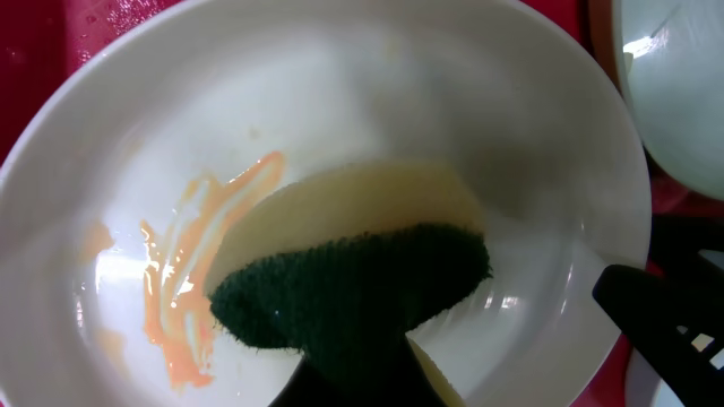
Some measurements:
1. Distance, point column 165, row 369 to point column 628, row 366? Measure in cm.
20.3 cm
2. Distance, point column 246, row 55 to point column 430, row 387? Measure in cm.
7.9 cm
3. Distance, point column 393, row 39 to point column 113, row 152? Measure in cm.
7.3 cm
